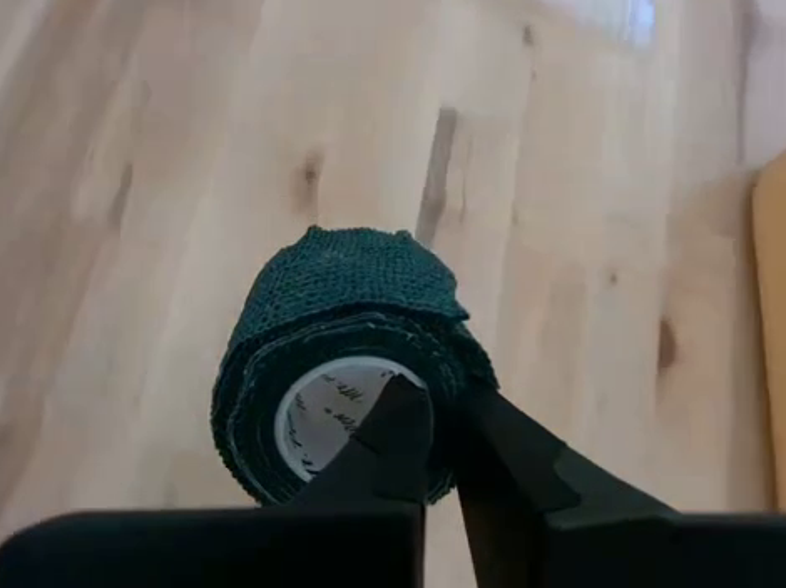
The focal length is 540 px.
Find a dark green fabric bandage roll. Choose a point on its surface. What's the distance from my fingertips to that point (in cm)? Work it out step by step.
Where the fingertips would meet: at (444, 396), depth ≈ 10.9 cm
Dark green fabric bandage roll: at (352, 293), depth ≈ 9.3 cm
Ahead = object depth - fingertip depth = 9.3 - 10.9 = -1.6 cm
Right of the fingertips ≈ -1.7 cm
Down from the fingertips ≈ -2.0 cm
Total distance = sqrt(ahead^2 + right^2 + down^2) = sqrt((-1.6)^2 + (-1.7)^2 + (-2.0)^2) = 3.1 cm
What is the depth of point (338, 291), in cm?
9.4
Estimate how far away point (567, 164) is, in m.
0.27
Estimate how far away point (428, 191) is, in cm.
24.6
